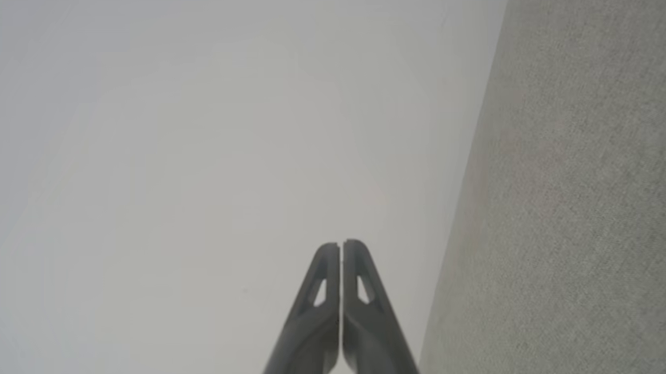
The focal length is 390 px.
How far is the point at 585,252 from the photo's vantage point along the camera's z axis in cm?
21.0

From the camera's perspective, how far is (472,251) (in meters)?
0.386

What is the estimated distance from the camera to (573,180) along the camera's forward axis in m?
0.222

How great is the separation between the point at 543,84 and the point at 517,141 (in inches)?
1.92

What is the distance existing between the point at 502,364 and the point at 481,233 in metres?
0.111

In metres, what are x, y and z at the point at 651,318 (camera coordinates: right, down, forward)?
(0.139, 0.058, 0.168)

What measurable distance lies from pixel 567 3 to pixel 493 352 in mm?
264

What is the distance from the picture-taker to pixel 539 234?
256 mm

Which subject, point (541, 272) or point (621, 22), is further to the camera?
point (541, 272)

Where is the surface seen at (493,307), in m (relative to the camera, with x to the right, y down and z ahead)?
(0.133, 0.100, 0.324)

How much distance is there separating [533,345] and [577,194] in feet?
0.360

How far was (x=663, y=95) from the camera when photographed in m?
0.163

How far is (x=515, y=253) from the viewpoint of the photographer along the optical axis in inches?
11.39

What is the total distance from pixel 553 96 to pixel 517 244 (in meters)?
0.108

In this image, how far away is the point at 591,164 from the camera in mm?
207

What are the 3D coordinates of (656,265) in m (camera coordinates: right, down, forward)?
(0.139, 0.034, 0.165)

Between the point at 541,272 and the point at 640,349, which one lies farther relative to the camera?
the point at 541,272

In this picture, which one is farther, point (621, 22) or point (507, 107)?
point (507, 107)

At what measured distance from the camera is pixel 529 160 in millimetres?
274

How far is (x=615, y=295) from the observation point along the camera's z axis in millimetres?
188

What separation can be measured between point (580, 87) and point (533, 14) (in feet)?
0.317
